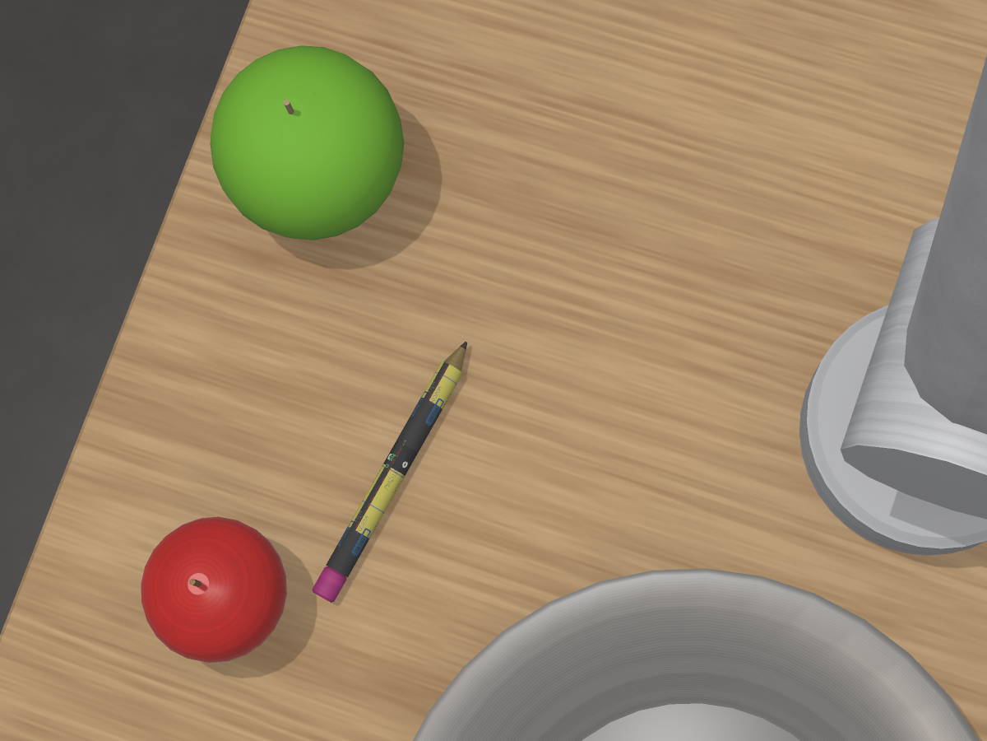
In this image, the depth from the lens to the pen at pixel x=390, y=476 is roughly 70.5 centimeters.
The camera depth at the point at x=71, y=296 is 170.3 centimeters.
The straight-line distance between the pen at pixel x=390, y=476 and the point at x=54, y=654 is 16.4 centimeters.
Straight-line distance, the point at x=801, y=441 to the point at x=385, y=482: 17.8 centimeters.
